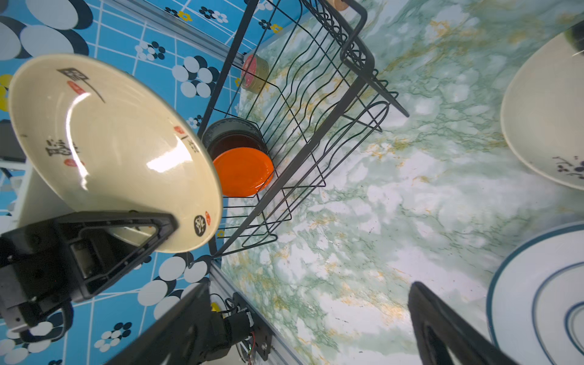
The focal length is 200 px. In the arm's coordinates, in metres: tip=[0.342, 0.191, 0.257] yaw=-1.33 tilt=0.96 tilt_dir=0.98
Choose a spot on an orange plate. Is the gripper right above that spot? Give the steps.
Orange plate: pixel (243, 172)
Spot straight below the gripper: (436, 243)
Offset right in the picture: about -0.387 m
Offset up in the picture: about 0.138 m
Picture right, in the arm's axes = (cos(yaw), sin(yaw)) = (cos(-1.33), sin(-1.33)) = (0.238, -0.971)
Picture up, in the arm's axes = (-sin(yaw), cos(yaw)) = (0.971, 0.238)
Move = offset right * picture right + offset up * picture up = -0.387 * (0.238, -0.971) + 0.138 * (0.971, 0.238) = (0.042, 0.409) m
Target = tip + move = (0.342, 0.191) + (0.042, 0.409) = (0.384, 0.600) m
Length of the move = sqrt(0.042^2 + 0.409^2) = 0.411 m
Lined up (within 0.02 m)? 0.411 >= 0.02, so no
